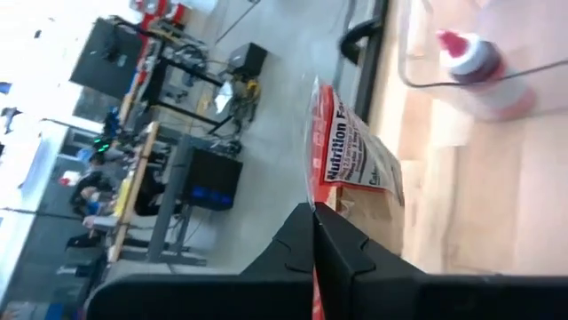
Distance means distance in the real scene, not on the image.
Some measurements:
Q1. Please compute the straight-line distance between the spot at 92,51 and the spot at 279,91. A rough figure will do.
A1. approximately 246 cm

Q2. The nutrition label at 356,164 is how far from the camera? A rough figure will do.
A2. approximately 12 cm

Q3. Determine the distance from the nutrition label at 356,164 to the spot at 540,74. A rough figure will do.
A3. approximately 26 cm

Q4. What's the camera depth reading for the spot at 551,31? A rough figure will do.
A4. approximately 26 cm

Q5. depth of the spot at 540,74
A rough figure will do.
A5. approximately 26 cm

